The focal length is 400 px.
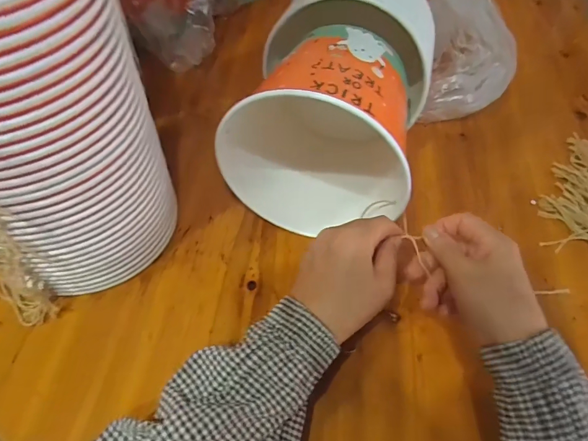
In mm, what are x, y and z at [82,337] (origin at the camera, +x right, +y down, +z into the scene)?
(-173, 96, 332)

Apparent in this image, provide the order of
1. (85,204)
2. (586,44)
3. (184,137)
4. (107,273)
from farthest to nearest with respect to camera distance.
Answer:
(586,44) → (184,137) → (107,273) → (85,204)

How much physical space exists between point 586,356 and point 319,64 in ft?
1.13

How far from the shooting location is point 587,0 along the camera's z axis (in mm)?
690

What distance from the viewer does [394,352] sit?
33.7 cm

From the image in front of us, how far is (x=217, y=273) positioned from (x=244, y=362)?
0.13 metres

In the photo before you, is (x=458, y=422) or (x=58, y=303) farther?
(x=58, y=303)

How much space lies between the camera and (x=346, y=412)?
0.31 metres

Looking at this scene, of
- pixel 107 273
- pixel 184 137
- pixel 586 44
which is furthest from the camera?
pixel 586 44

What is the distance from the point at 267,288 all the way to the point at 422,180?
217 mm

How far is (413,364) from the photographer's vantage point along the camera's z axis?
0.33 m

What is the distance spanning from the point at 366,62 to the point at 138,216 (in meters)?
0.23

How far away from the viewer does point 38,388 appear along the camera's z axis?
309mm

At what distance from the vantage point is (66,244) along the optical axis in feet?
0.98

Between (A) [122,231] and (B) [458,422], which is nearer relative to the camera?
(B) [458,422]

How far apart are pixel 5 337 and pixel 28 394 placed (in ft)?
0.17

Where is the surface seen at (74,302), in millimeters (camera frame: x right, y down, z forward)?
(-189, 71, 347)

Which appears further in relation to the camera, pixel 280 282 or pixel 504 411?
pixel 280 282

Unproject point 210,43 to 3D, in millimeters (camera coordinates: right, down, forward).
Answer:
(-115, -244, 551)

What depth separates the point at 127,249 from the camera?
0.35 meters

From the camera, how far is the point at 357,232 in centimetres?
29.4

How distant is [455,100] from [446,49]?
0.235 feet

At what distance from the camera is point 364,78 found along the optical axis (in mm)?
304
